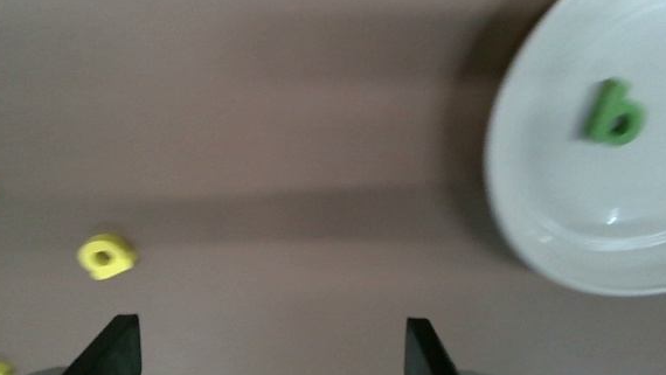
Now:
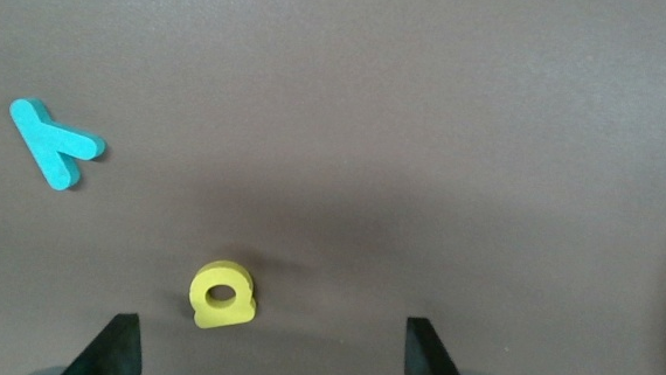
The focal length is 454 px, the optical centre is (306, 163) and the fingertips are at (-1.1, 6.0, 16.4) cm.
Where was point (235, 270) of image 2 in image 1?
[106, 240]
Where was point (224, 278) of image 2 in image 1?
[103, 247]
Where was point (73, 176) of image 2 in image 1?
out of view
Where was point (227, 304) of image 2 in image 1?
[111, 262]
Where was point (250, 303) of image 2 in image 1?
[128, 257]
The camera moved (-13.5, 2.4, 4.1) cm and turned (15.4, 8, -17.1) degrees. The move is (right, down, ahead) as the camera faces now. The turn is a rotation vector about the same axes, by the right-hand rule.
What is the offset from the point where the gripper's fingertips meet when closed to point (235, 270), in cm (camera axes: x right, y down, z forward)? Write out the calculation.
Match in image 1: (106, 240)
Lens distortion: small
Corrected for the turn = (106, 240) rotated by (-15.4, -8, 17.1) degrees = (-29, 300)
Disparity in x = -29 - 235 = -264 px
Pixels from centre = -29 - 306 = -335 px
Depth = (focal length * move right - pixels from centre * move ahead) / disparity = (454 * (-13.5) - (-335) * 4.1) / (-264) = (-6129 - (-1373.5)) / (-264) = -4755.5 / (-264) = 18.0 cm
Right of the camera = (x - centre x) * depth / focal length = (235 - 306) * 18.0 / 454 = -2.8 cm
Down from the camera = (y - centre y) * depth / focal length = (270 - 163) * 18.0 / 454 = 4.2 cm
From the fingertips = (right, down, depth) - fingertips = (-2.8, 4.2, 18.0) - (-1.1, 6.0, 16.4) = (-1.7, -1.8, 1.6) cm
Between the fingers? no
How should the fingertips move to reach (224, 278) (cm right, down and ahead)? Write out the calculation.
Match in image 1: (103, 247)
Lens distortion: small
Corrected for the turn = (103, 247) rotated by (-15.4, -8, 17.1) degrees = (-36, 307)
Disparity in x = -36 - 224 = -260 px
Pixels from centre = -36 - 306 = -342 px
Depth = (focal length * move right - pixels from centre * move ahead) / disparity = (454 * (-13.5) - (-342) * 4.1) / (-260) = (-6129 - (-1402.2)) / (-260) = -4726.8 / (-260) = 18.2 cm
Right of the camera = (x - centre x) * depth / focal length = (224 - 306) * 18.2 / 454 = -3.3 cm
Down from the camera = (y - centre y) * depth / focal length = (278 - 163) * 18.2 / 454 = 4.6 cm
From the fingertips = (right, down, depth) - fingertips = (-3.3, 4.6, 18.2) - (-1.1, 6.0, 16.4) = (-2.2, -1.4, 1.8) cm
Between the fingers? no
